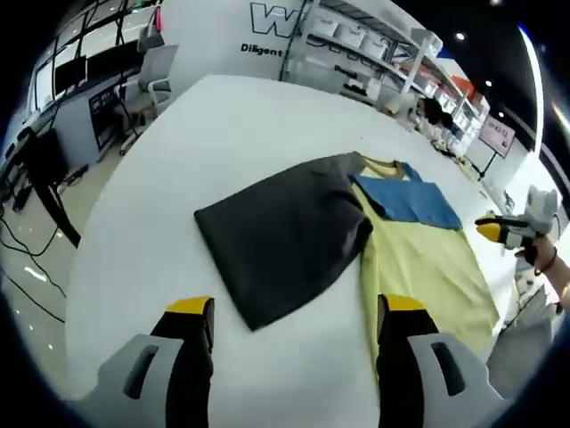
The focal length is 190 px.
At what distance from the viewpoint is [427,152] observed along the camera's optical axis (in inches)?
27.15

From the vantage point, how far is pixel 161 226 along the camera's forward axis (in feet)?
0.480

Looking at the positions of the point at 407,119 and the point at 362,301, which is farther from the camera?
the point at 407,119

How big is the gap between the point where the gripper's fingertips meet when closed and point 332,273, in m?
0.049

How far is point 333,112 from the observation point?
1.791 ft

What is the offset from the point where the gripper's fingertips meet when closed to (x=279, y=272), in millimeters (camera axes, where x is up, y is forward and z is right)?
(5, 19, -6)

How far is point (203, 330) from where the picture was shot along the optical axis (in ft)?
0.235

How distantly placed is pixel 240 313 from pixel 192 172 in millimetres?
168

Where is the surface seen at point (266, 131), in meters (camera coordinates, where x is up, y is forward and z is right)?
(0.148, 0.316, -0.041)

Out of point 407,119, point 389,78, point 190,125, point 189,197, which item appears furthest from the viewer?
point 389,78

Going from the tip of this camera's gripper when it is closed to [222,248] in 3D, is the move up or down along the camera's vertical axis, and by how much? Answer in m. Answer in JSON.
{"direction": "up", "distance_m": 0.023}

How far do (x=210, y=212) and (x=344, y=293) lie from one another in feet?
0.467

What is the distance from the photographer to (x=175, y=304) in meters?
0.084

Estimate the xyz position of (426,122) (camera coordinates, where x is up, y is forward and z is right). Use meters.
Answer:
(0.953, 1.412, 1.422)

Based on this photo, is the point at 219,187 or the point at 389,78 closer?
the point at 219,187

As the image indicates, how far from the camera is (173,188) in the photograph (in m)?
0.179

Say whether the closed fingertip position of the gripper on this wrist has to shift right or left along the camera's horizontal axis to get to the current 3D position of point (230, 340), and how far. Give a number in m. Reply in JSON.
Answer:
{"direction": "left", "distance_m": 0.039}

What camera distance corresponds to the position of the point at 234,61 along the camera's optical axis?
1.687 metres

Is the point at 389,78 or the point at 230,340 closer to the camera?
the point at 230,340

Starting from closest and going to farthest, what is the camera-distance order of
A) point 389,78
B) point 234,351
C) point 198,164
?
point 234,351 < point 198,164 < point 389,78

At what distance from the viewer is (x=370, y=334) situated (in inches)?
4.94

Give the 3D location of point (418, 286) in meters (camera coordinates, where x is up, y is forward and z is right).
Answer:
(-0.083, 0.169, 0.148)

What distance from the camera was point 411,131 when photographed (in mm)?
913

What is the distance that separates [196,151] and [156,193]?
9.1 cm

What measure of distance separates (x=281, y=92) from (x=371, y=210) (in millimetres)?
573

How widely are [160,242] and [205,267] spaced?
0.049m

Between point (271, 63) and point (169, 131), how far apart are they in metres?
2.367
